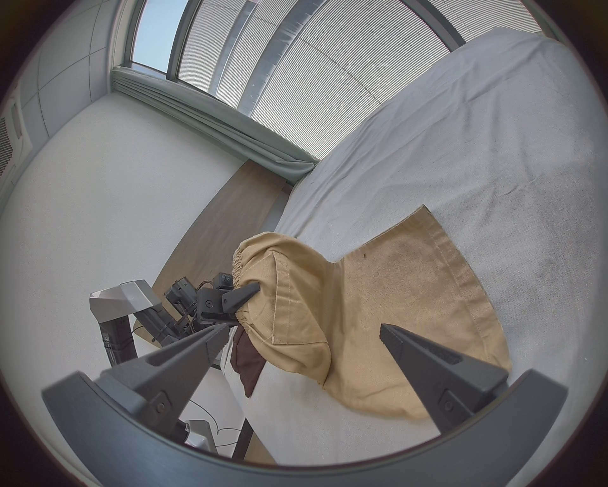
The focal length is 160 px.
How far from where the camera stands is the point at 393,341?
0.08m

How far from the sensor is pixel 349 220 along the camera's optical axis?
16.41 inches

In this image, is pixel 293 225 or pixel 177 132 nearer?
pixel 293 225

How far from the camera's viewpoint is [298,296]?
0.21 metres

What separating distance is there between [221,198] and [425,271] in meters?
1.19

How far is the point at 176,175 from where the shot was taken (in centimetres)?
94.9

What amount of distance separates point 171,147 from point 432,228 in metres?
1.64

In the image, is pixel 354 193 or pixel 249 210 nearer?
pixel 354 193

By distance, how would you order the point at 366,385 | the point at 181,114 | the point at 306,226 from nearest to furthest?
1. the point at 366,385
2. the point at 306,226
3. the point at 181,114

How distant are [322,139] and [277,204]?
61.7 cm

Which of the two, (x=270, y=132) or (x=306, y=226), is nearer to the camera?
(x=306, y=226)

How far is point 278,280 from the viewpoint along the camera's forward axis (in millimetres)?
204

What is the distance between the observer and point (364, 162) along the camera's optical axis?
1.713 ft

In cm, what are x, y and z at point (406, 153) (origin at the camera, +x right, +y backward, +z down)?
(25.9, -33.9, -22.6)

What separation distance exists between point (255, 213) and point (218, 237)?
32.8 centimetres

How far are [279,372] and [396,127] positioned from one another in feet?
2.63

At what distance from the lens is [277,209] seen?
1272mm

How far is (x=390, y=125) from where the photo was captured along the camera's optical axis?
0.50m

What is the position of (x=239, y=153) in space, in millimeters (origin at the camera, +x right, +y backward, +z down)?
(-533, -1215, -752)

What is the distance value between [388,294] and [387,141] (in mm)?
499

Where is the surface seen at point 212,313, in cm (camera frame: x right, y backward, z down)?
(-12.9, -20.6, 9.9)

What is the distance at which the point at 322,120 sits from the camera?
3.252 ft

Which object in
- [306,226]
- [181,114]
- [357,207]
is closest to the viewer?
[357,207]
